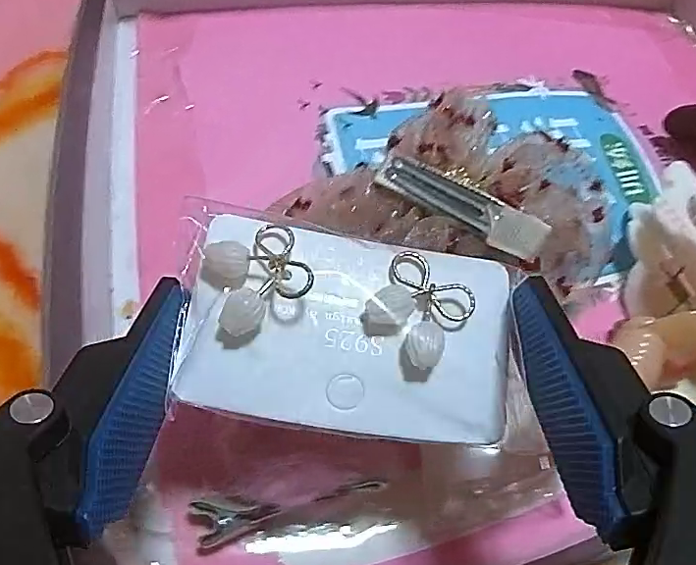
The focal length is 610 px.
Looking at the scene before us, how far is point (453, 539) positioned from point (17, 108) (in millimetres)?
202

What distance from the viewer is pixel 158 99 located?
0.658ft

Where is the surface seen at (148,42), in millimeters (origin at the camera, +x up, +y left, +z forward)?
(91, 79, 213)

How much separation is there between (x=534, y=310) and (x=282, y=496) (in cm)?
6.6

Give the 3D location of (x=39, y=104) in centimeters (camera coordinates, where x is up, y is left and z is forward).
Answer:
(6.1, 11.4, 19.5)

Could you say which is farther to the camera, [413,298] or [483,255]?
[483,255]

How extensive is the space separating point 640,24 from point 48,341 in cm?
30.1

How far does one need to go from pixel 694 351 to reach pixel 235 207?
148mm

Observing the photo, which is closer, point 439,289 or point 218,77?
point 439,289

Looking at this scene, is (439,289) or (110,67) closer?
(439,289)

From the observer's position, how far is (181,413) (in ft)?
0.497

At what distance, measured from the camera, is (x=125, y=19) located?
216 millimetres

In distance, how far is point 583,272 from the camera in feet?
0.515

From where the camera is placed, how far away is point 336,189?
159 millimetres

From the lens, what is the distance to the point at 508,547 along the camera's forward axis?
0.481ft

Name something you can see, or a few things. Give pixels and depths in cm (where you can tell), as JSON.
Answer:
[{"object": "small metal clip", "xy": [251, 515], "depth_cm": 13.1}, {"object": "blue card", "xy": [565, 132]}, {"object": "speckled bow hair clip", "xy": [477, 186], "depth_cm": 14.6}, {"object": "white earring card", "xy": [349, 353], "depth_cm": 11.3}]

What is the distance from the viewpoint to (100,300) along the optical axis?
156 mm

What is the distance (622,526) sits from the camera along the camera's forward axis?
0.069 meters
